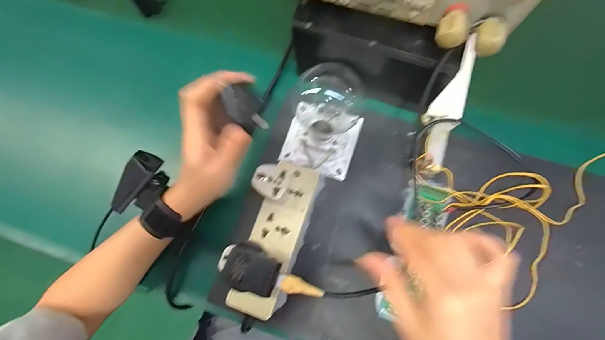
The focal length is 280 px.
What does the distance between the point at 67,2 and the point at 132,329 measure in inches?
26.23

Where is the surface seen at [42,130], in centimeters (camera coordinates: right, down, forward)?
(-95.5, -14.5, 102.0)

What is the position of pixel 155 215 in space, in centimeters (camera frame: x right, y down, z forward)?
(-14.8, 4.6, 28.0)

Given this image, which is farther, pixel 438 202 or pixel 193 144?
pixel 438 202

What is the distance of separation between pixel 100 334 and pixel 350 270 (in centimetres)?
49.3

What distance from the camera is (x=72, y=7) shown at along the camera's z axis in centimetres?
58.3

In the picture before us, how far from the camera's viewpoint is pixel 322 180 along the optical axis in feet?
1.163

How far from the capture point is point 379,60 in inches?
14.72

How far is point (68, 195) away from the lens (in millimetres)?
1249

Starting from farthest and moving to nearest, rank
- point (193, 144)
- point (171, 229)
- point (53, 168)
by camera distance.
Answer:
point (53, 168) → point (171, 229) → point (193, 144)

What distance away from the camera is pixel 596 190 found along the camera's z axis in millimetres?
324

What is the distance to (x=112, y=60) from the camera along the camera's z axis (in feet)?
2.493

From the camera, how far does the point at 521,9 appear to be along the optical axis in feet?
0.747

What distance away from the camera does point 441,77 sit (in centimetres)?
30.8

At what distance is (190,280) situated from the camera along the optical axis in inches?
13.48

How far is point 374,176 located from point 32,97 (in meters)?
1.127

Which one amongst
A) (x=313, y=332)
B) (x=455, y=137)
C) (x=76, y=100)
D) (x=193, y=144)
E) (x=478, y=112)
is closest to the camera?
(x=193, y=144)

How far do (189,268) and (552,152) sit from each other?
49.6 centimetres

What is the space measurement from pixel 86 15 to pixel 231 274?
697 mm

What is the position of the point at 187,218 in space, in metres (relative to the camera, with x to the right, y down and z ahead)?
(-0.120, 0.050, 0.288)

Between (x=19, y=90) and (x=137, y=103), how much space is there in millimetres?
345

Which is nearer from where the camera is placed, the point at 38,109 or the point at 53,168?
the point at 38,109

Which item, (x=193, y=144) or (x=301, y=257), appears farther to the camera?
(x=301, y=257)
